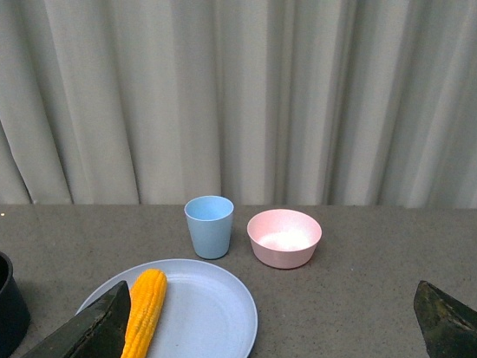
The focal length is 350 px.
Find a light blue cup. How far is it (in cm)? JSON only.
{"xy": [208, 212], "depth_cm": 57.9}
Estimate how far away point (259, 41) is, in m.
0.558
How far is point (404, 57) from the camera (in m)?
0.578
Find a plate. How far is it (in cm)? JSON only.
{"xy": [205, 335], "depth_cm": 42.3}
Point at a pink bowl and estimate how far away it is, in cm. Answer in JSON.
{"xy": [285, 236], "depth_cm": 60.4}
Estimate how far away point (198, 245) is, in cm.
54.8
